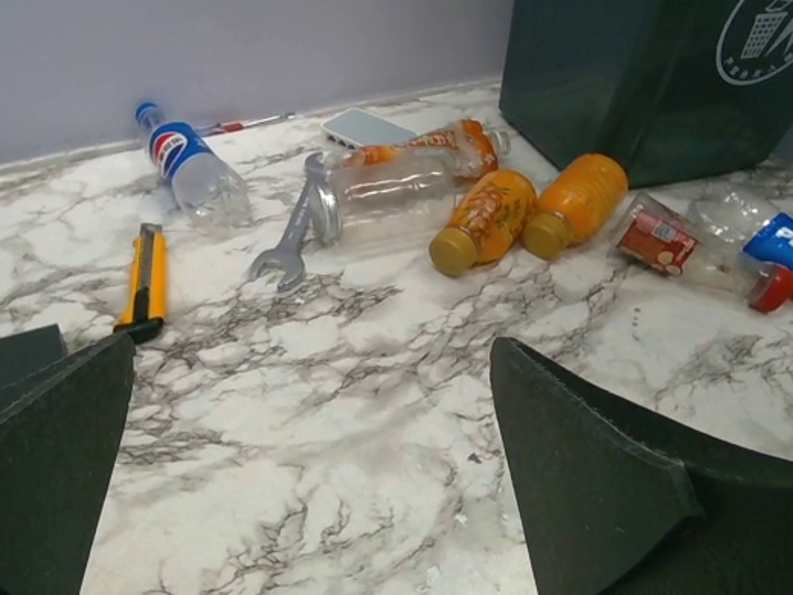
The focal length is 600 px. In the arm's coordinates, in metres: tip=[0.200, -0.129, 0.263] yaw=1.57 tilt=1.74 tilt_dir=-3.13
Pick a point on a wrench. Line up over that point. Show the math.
Wrench: pixel (284, 258)
Spot straight below the gripper: below the picture
Offset right in the picture ≈ -0.039 m
Offset up in the picture ≈ 0.328 m
Picture right, in the arm's axes = (cos(yaw), sin(yaw)) = (cos(1.57), sin(1.57)) = (0.001, 1.000)
Picture up, in the arm's axes = (-sin(yaw), cos(yaw)) = (-1.000, 0.001)
Move = offset right × picture right + offset up × picture up = -0.039 × (0.001, 1.000) + 0.328 × (-1.000, 0.001) = (-0.328, -0.039) m
Goal = tip + move = (0.200, -0.129) + (-0.328, -0.039) = (-0.128, -0.168) m
Distance to move = √((-0.328)² + (-0.039)²) = 0.330 m
Lined up before moving (within 0.02 m)? 0.330 ≥ 0.02, so no
